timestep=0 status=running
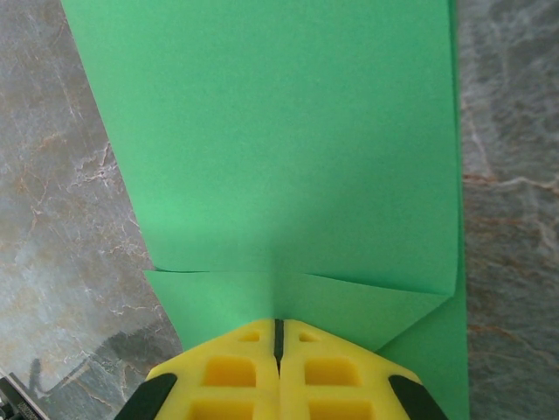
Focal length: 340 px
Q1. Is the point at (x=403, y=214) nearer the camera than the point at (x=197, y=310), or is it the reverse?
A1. point at (x=403, y=214)

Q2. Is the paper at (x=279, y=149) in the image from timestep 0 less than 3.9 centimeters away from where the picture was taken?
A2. no

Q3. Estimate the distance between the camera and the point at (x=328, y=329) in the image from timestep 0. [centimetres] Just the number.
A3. 8.4

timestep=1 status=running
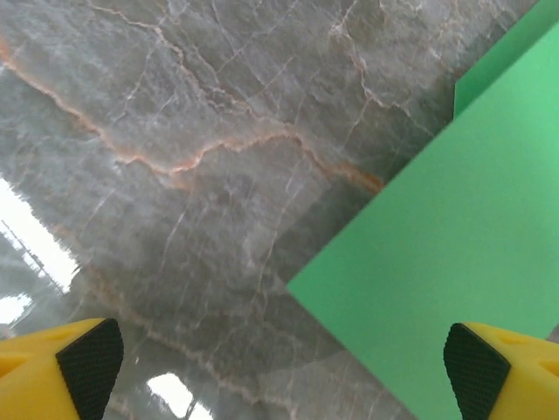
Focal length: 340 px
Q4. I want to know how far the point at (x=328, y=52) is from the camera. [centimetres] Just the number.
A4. 12.1

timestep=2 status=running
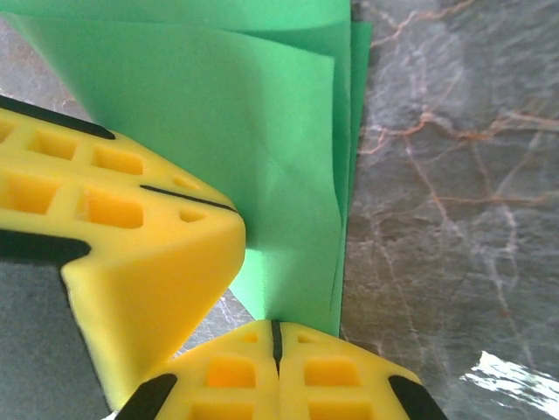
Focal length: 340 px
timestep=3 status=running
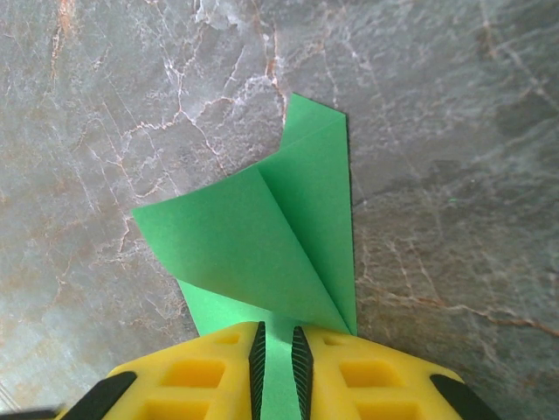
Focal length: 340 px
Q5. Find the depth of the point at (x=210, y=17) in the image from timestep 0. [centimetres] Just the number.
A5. 7.5

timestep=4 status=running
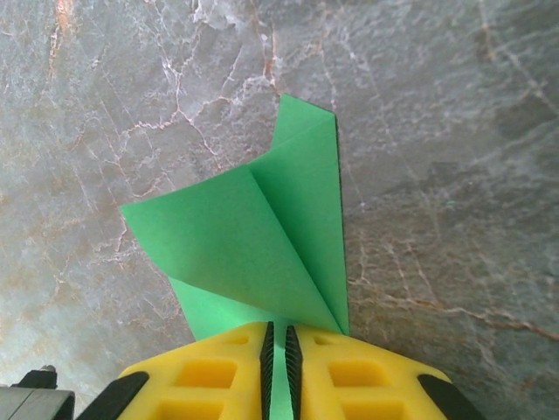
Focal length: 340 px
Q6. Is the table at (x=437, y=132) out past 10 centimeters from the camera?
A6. no

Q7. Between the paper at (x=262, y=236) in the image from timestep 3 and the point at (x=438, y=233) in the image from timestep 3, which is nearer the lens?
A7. point at (x=438, y=233) in the image from timestep 3

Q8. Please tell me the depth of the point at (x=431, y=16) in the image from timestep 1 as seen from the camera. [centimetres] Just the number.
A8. 13.0

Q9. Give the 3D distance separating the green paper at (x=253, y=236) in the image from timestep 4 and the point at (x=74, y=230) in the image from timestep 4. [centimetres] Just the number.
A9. 12.2

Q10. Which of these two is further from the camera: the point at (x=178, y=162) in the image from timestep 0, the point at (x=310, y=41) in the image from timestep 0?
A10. point at (x=178, y=162) in the image from timestep 0

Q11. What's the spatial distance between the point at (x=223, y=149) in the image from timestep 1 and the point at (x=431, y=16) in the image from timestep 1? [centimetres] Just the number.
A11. 9.6

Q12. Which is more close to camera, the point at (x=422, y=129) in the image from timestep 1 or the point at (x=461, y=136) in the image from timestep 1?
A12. point at (x=461, y=136) in the image from timestep 1

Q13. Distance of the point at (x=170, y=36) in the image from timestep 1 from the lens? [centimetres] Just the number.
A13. 11.0

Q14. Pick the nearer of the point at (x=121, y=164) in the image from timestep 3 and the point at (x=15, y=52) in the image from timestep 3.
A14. point at (x=121, y=164) in the image from timestep 3

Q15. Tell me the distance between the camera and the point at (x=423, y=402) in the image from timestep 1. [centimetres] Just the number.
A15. 11.4

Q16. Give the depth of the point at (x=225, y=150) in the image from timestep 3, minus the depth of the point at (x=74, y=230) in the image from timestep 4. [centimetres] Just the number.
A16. -7.2

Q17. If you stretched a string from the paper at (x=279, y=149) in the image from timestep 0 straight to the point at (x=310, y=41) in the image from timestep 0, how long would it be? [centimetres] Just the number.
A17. 2.3

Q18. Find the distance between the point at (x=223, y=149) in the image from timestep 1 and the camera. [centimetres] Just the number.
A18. 11.4

